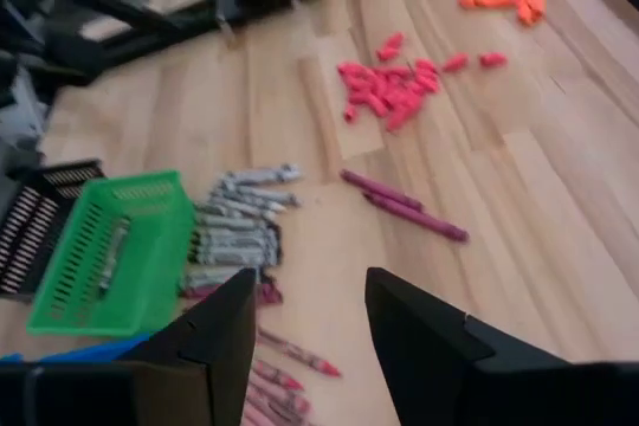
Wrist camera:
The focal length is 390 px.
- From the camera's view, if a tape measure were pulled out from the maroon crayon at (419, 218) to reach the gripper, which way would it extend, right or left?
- left
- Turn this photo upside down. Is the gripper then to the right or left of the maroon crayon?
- right
